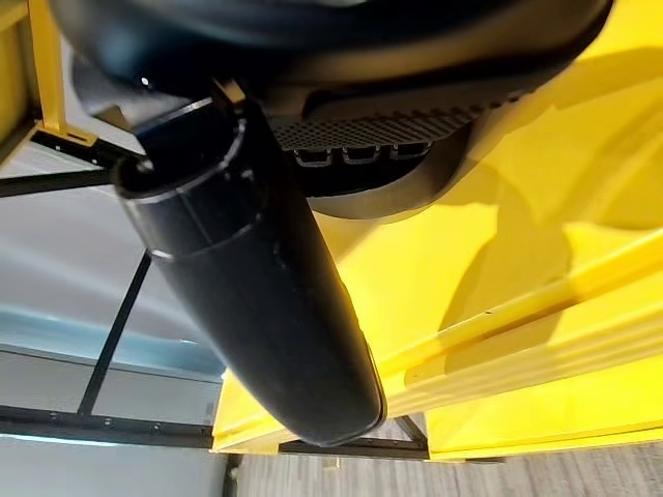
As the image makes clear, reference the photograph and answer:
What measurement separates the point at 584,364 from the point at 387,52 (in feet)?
0.424

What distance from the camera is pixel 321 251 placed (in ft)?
0.216

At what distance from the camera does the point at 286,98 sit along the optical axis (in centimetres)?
5.8

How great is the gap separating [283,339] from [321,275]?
15 mm

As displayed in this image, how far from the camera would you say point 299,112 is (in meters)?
0.061

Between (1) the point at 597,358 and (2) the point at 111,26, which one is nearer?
(2) the point at 111,26

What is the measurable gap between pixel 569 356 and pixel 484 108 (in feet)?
0.327

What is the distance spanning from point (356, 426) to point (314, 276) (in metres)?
0.046

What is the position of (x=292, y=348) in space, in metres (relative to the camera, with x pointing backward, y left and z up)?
(-0.066, 0.008, -0.019)

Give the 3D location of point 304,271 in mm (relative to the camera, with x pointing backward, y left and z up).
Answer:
(-62, 5, -3)

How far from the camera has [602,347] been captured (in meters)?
0.108

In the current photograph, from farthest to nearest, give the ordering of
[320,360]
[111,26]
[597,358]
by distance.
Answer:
[597,358] > [320,360] > [111,26]

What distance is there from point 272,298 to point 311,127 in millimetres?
38

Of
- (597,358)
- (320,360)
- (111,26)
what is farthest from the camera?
(597,358)

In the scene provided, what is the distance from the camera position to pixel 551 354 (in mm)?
114

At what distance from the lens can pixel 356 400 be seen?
7.9 centimetres

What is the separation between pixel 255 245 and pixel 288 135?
0.030 metres

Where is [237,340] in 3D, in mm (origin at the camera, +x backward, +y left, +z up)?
(-63, 19, -16)

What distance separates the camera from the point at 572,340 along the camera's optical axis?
0.359 feet

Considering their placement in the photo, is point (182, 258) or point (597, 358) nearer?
point (182, 258)

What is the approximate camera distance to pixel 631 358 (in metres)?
0.109

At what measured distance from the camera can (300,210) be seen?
0.061 meters
